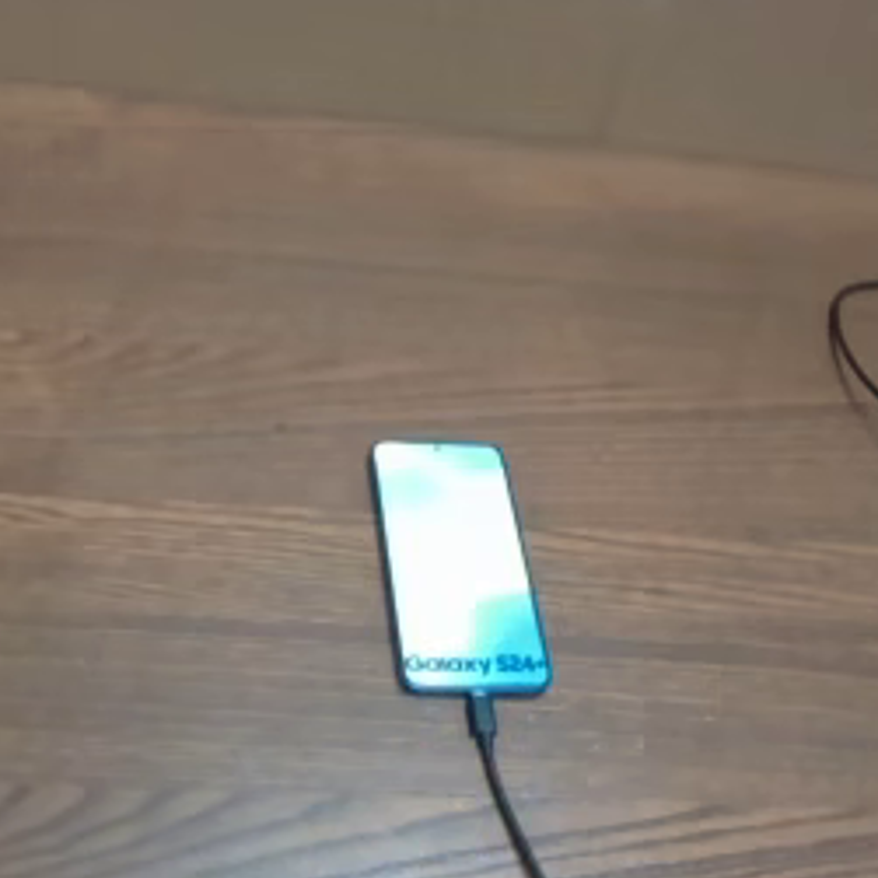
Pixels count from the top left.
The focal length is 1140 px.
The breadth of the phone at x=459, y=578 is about 77 mm.
